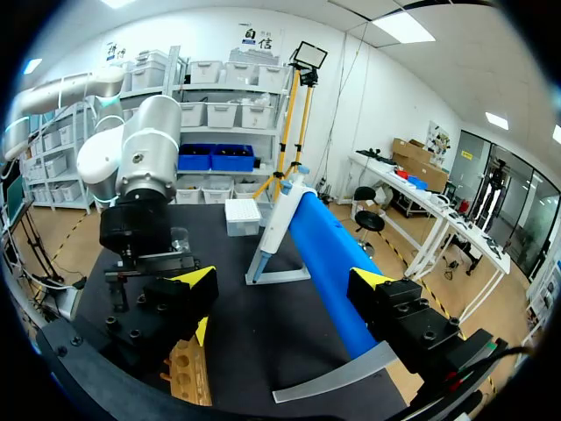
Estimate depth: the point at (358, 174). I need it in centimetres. 279.6cm
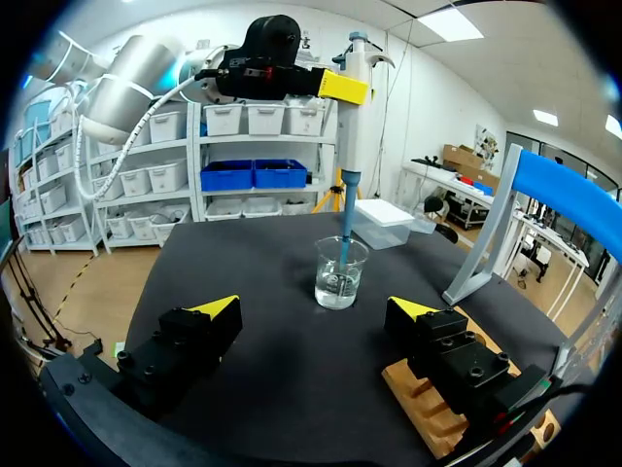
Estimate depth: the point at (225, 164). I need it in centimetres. 182.3cm
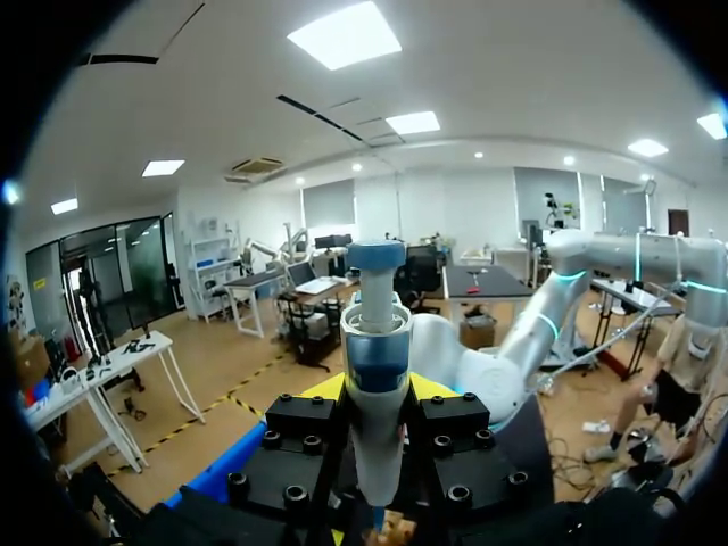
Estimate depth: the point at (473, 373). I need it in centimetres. 29.8cm
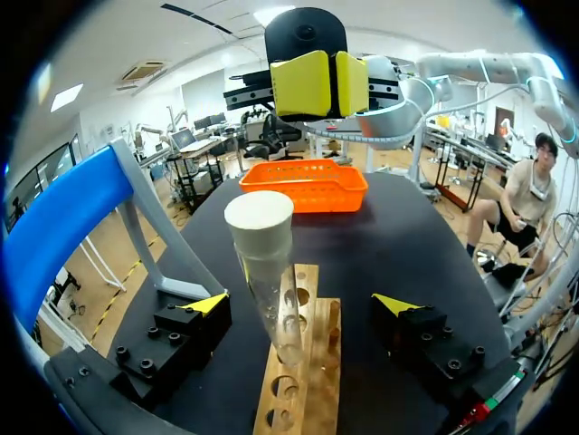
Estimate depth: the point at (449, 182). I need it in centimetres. 234.2cm
